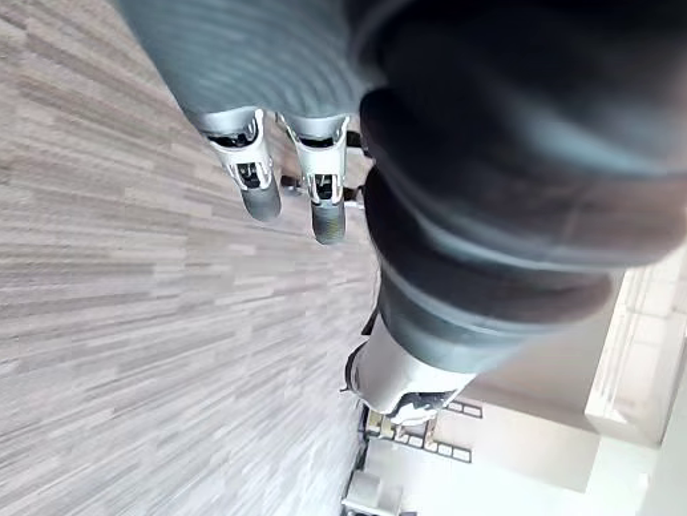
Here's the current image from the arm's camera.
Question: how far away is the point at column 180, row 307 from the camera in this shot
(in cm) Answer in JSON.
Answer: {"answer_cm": 121.1}

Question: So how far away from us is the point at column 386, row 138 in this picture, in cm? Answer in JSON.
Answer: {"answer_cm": 7.2}

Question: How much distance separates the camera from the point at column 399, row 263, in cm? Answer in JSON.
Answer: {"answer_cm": 9.2}

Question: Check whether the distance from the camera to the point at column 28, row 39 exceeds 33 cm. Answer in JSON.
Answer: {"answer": true}

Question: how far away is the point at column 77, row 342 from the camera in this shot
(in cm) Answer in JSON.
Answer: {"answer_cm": 90.8}

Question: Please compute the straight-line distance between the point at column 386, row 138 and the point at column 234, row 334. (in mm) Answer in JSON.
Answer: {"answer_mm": 1579}

